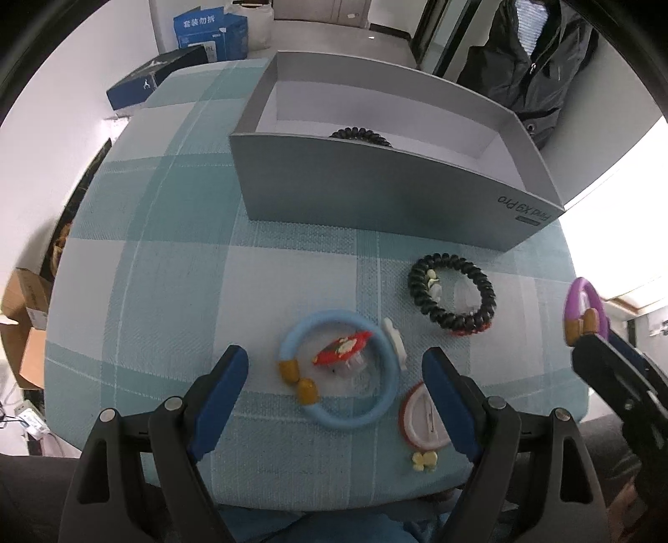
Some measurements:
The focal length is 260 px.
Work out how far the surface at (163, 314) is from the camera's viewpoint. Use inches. It's roughly 4.5in from the lens.
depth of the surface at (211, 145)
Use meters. It's roughly 0.153m from the lens.
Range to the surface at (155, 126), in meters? 0.153m, roughly.
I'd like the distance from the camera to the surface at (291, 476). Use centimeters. Roughly 10.1cm from the viewpoint.
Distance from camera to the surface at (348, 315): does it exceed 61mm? yes
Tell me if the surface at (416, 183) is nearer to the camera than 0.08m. no
